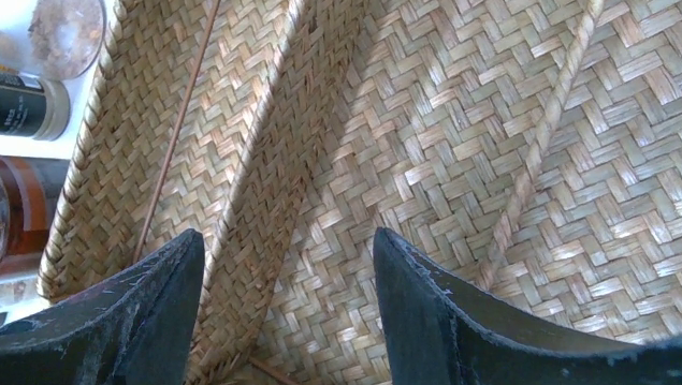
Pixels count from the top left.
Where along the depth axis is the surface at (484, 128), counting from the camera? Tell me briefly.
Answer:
Looks like 18.9 centimetres.
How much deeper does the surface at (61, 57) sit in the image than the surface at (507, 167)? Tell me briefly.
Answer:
By about 8.5 centimetres.
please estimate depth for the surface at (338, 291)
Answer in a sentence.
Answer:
That's 21.1 centimetres.
